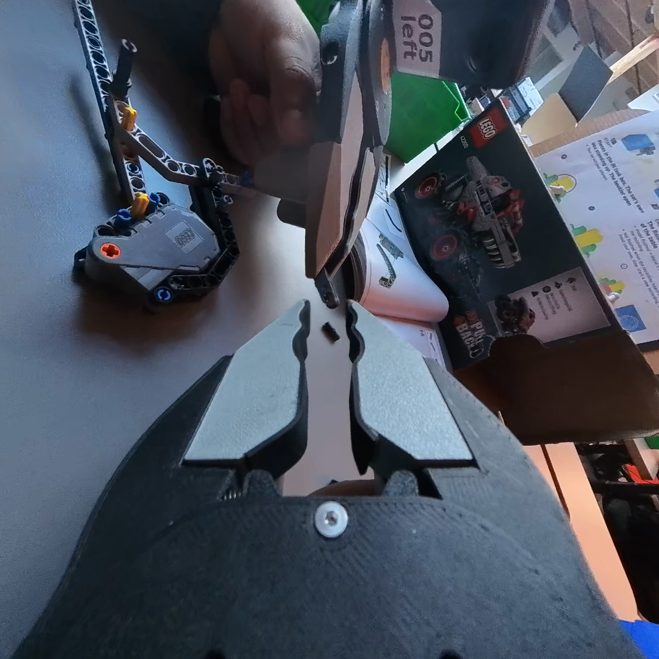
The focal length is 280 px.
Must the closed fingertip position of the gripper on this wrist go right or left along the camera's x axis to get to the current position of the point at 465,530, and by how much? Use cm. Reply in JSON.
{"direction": "right", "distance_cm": 2.4}

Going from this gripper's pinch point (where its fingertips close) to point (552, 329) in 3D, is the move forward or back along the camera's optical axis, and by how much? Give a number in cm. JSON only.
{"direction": "forward", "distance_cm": 9.7}

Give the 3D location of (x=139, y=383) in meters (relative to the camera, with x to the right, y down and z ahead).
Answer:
(-0.087, 0.025, 0.127)

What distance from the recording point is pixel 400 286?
0.831 ft

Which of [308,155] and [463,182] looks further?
[463,182]

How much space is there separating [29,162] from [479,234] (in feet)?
1.146

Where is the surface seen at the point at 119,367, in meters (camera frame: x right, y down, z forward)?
(-0.094, 0.017, 0.124)

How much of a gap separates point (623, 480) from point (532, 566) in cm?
380.1

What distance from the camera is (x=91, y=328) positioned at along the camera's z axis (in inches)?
4.83

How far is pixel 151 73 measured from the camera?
19.3cm

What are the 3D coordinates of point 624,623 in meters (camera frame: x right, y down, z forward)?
(0.270, 0.269, 0.253)

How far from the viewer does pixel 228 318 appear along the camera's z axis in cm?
16.6

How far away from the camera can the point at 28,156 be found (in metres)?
0.130

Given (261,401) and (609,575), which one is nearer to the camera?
(261,401)

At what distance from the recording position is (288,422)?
0.236 ft

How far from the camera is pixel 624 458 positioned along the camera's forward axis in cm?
252.3

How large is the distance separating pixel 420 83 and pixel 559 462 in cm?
57.1

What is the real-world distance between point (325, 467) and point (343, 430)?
28mm

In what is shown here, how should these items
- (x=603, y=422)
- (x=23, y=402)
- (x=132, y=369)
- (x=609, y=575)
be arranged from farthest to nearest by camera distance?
(x=609, y=575)
(x=603, y=422)
(x=132, y=369)
(x=23, y=402)

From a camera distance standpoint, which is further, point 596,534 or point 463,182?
point 596,534

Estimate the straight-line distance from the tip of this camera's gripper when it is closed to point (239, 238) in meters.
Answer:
0.088

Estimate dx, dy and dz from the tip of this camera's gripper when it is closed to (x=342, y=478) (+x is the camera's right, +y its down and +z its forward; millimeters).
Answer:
(9, 109, 23)

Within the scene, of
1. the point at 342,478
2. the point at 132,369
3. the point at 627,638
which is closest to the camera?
the point at 627,638

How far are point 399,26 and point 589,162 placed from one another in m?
0.377

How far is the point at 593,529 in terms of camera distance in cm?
41.6

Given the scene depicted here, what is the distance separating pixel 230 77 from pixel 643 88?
812.6 centimetres

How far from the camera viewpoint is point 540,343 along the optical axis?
0.262 m
